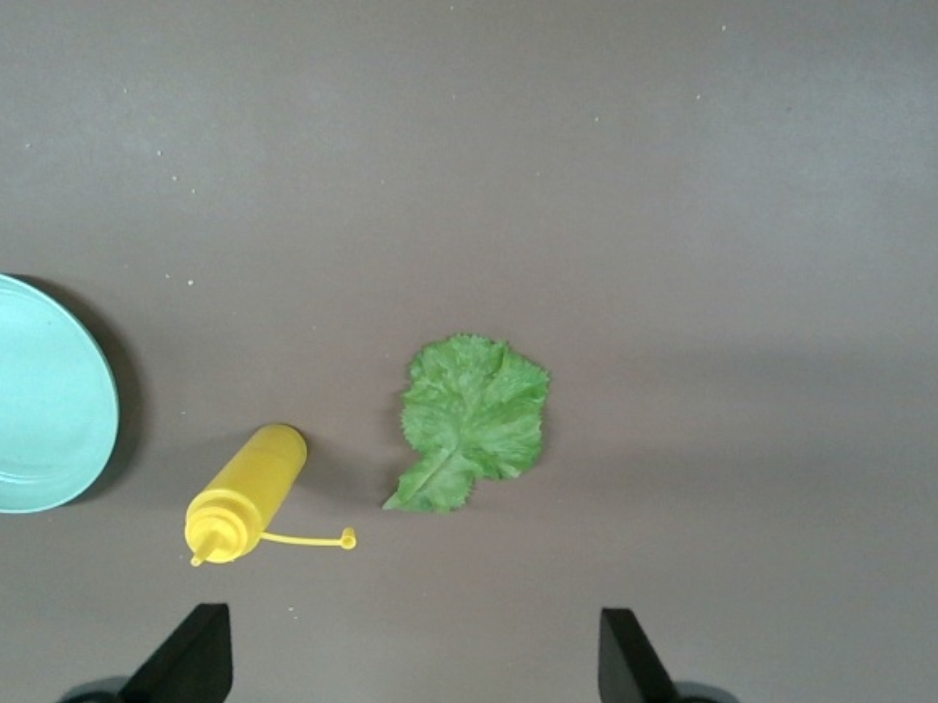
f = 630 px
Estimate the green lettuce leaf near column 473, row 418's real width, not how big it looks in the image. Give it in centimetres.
11.3 cm
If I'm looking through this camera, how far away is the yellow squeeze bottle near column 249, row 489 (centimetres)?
40.0 cm
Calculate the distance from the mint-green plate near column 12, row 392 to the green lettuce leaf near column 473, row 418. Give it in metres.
0.377 m
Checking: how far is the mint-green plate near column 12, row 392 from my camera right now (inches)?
20.0 in
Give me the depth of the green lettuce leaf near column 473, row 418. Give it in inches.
19.6 in
